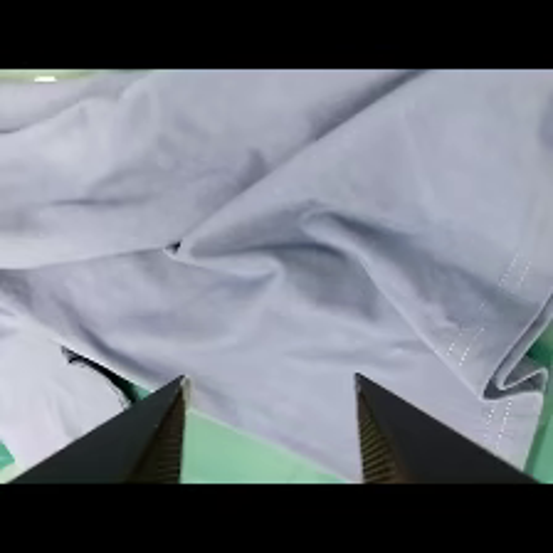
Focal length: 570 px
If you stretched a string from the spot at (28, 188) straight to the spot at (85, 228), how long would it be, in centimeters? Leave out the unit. 5.9
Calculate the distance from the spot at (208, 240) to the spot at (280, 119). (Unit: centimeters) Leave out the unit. 7.7
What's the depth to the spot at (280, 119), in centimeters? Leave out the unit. 28.6
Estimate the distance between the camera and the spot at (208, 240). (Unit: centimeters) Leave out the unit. 32.1
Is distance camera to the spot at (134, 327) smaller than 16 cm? nope
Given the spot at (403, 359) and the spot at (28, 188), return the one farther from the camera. spot at (28, 188)
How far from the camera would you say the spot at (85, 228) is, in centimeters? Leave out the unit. 37.6
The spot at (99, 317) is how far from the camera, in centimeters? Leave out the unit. 40.4
